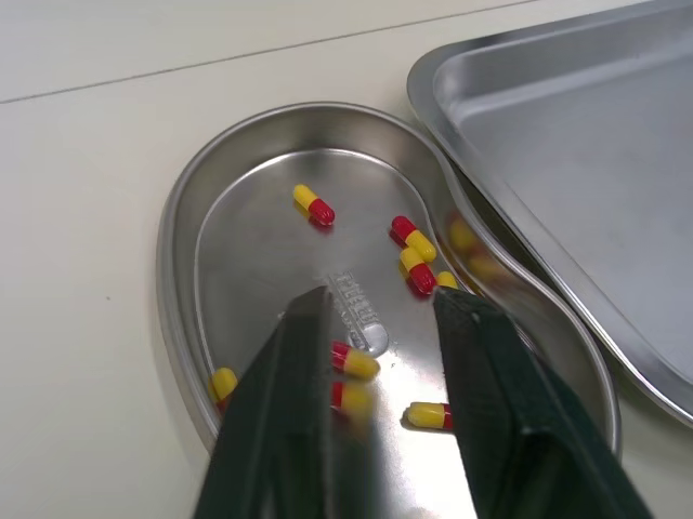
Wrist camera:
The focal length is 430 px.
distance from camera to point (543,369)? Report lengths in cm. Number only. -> 7
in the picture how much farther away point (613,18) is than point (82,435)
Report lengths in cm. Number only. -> 11
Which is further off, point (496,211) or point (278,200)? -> point (278,200)
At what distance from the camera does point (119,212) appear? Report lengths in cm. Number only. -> 19
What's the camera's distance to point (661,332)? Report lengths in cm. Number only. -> 16
